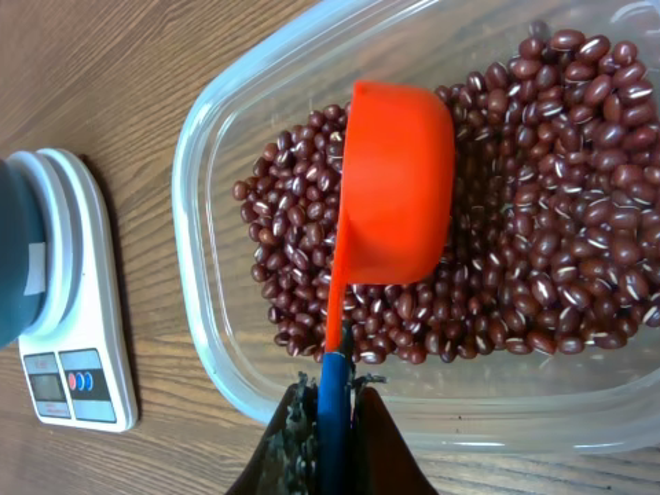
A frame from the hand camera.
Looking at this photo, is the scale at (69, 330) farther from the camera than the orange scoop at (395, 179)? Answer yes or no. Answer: Yes.
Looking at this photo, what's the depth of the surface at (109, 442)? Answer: 14.0 inches.
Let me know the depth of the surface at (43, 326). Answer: 13.1 inches.
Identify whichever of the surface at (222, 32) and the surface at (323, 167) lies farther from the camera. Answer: The surface at (222, 32).
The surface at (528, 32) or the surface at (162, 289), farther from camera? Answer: The surface at (162, 289).
